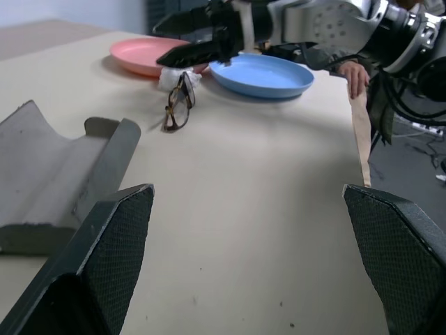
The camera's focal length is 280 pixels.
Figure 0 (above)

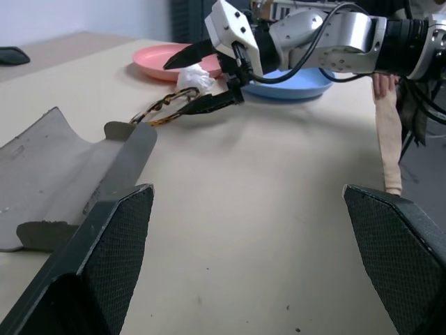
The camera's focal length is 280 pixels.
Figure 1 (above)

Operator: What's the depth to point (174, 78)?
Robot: 19.1 inches
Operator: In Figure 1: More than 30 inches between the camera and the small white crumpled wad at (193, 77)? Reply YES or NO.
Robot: NO
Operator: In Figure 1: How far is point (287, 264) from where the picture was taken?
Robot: 7.9 inches
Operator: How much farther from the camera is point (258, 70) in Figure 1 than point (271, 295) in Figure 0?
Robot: 5.6 inches
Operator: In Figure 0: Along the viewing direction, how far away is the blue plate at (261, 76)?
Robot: 21.6 inches
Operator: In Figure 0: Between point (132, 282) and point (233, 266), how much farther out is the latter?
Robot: 4.7 inches
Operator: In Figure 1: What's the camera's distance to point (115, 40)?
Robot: 30.1 inches
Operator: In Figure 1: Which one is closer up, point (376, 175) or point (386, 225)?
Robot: point (386, 225)
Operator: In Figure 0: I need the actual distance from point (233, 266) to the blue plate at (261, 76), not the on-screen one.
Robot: 17.3 inches
